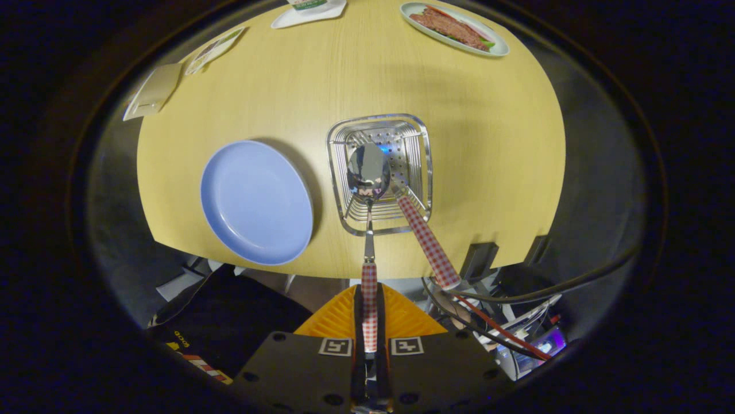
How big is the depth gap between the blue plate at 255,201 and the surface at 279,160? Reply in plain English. 33 millimetres.
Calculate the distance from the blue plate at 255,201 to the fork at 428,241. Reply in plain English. ~248 millimetres
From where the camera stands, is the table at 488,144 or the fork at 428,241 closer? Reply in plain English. I'd say the fork.
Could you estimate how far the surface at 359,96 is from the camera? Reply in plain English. I'd say 195 millimetres.
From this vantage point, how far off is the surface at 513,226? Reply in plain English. I'd estimate 266 millimetres.
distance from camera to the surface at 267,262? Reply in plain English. 264 millimetres from the camera.
